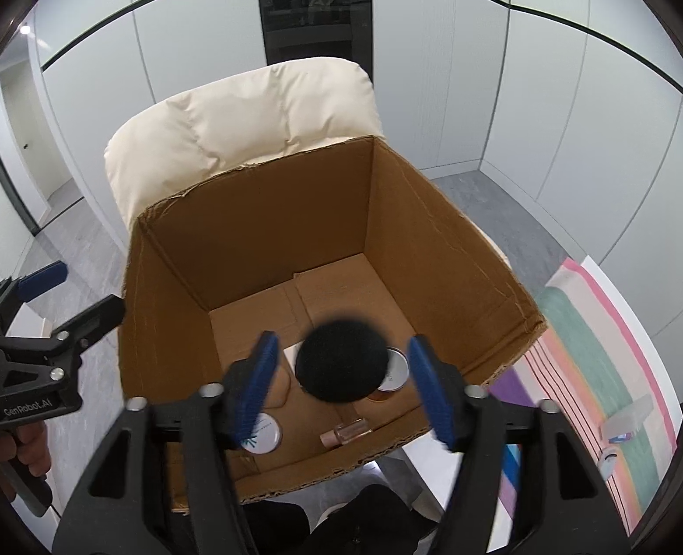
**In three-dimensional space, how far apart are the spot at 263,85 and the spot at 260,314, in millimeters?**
approx. 393 mm

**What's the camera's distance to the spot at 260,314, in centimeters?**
approx. 39.7 cm

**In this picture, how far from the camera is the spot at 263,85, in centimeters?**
approx. 37.2 cm

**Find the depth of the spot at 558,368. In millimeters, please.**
approx. 281 mm

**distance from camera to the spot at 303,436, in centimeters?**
approx. 29.3 cm

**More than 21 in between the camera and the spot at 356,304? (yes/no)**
no

